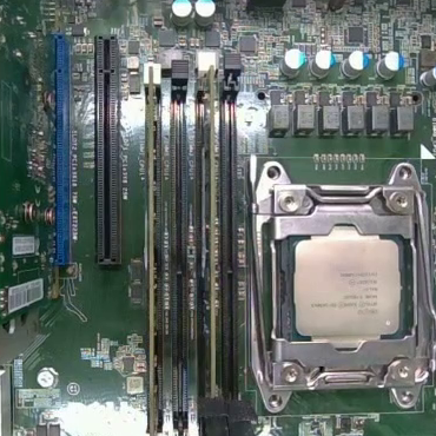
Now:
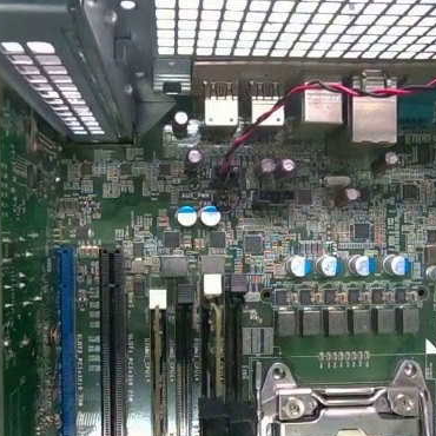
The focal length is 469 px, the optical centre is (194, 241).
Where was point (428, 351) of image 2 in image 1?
[423, 156]
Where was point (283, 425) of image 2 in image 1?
[278, 219]
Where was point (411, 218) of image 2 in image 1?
[405, 24]
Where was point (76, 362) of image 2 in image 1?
[70, 158]
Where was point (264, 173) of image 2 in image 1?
out of view
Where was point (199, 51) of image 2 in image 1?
out of view
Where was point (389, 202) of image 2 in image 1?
[382, 7]
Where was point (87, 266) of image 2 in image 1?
[83, 64]
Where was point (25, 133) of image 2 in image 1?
out of view
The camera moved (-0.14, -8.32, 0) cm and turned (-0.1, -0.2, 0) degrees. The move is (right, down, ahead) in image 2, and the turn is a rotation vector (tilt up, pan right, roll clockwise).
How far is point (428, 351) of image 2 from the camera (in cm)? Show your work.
Match in image 1: (423, 156)
Lens distortion: small
Without the rotation = (423, 156) rotated by (0.1, 0.2, 0) degrees = (425, 155)
Parallax in y = 155 - 351 = -196 px
Pixels from centre = 155 - 241 = -86 px
Depth = (focal length × move down - pixels from centre × move ahead) / parallax = (469 × (-8.32) - (-86) × 0) / (-196) = (-3902.08 - 0) / (-196) = -3902.08 / (-196) = 19.9 cm
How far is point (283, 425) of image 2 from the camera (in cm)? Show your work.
Match in image 1: (278, 219)
Lens distortion: small
Without the rotation = (278, 219) rotated by (0.1, 0.2, 0) degrees = (280, 218)
Parallax in y = 218 - 425 = -207 px
Pixels from centre = 218 - 241 = -23 px
Depth = (focal length × move down - pixels from centre × move ahead) / parallax = (469 × (-8.32) - (-23) × 0) / (-207) = (-3902.08 - 0) / (-207) = -3902.08 / (-207) = 18.9 cm
